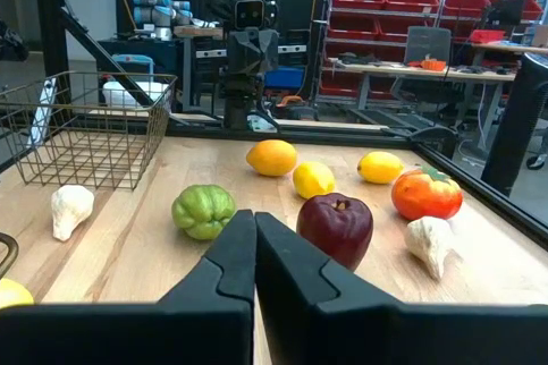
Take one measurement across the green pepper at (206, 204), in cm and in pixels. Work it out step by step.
Physical span ≈ 6.1 cm
Edges: (185, 231), (220, 188)
Span in the image = √((220 - 185)² + (231 - 188)²) = 55 px
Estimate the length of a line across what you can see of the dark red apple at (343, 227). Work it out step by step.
Physical span ≈ 6.8 cm
Edges: (304, 203), (368, 243)
Span in the image = √((368 - 304)² + (243 - 203)²) = 75 px
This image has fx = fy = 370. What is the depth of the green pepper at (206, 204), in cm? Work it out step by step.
Distance from the camera = focal length · physical span / span in the image = 370 · 6.1 / 55 = 41.0 cm
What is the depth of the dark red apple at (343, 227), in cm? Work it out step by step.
Distance from the camera = focal length · physical span / span in the image = 370 · 6.8 / 75 = 33.5 cm
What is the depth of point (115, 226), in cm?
43.4
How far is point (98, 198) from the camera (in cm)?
49.6
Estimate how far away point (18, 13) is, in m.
4.202
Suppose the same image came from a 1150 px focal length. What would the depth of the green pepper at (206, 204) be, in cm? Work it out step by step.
Distance from the camera = focal length · physical span / span in the image = 1150 · 6.1 / 55 = 127.5 cm
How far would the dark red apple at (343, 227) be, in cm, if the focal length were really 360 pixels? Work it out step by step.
Distance from the camera = focal length · physical span / span in the image = 360 · 6.8 / 75 = 32.6 cm
